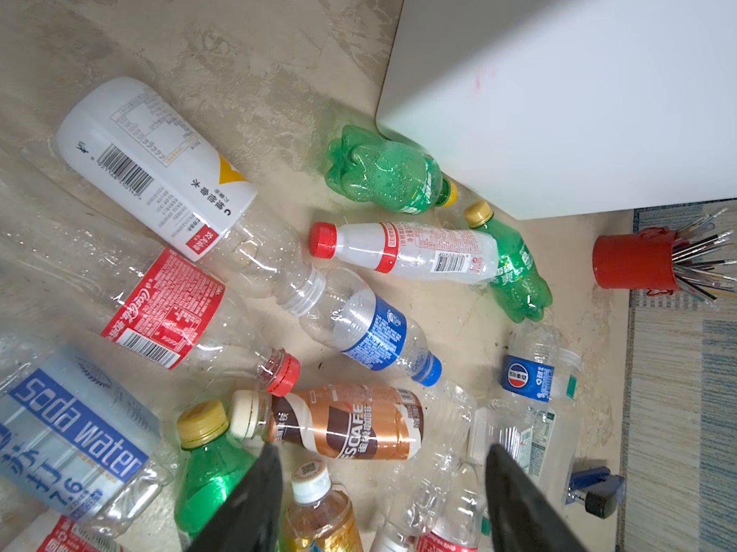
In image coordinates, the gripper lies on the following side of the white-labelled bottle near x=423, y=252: left.
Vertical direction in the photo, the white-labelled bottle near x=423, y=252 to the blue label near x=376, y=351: down.
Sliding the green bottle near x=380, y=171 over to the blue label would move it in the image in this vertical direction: down.
